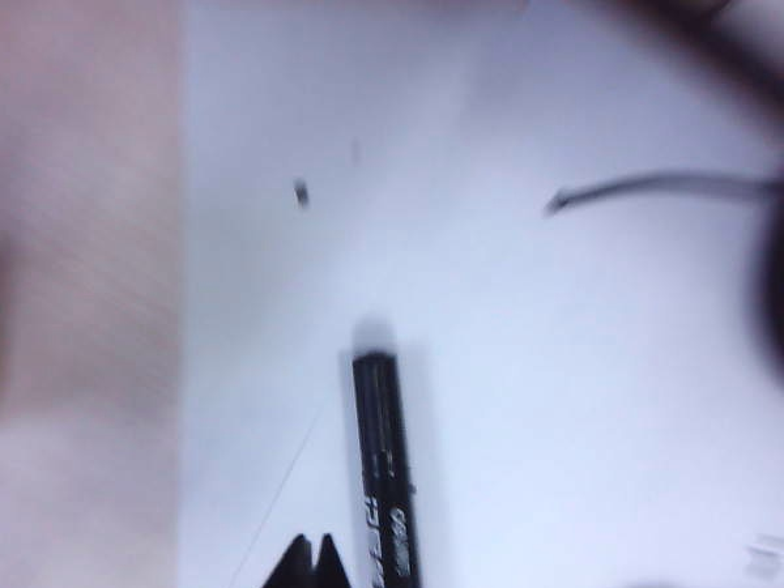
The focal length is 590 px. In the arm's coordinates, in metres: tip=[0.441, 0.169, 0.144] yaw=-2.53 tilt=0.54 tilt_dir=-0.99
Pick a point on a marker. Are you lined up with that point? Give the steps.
Marker: at (387, 489)
Where the gripper would land: (345, 415)
Gap right in the image ≈ 0.014 m
Gap up in the image ≈ -0.021 m
Image right, in the arm's axes = (cos(yaw), sin(yaw)) = (cos(-2.53), sin(-2.53)) = (-0.819, -0.574)
Image up, in the arm's axes = (-sin(yaw), cos(yaw)) = (0.574, -0.819)
Move = gap right × image right + gap up × image up = 0.014 × (-0.819, -0.574) + (-0.021) × (0.574, -0.819) = (-0.024, 0.009) m
Goal = tip + move = (0.441, 0.169) + (-0.024, 0.009) = (0.417, 0.178) m
Distance to move = √((-0.024)² + 0.009²) = 0.026 m
Lined up (within 0.02 m)? 0.026 ≥ 0.02, so no
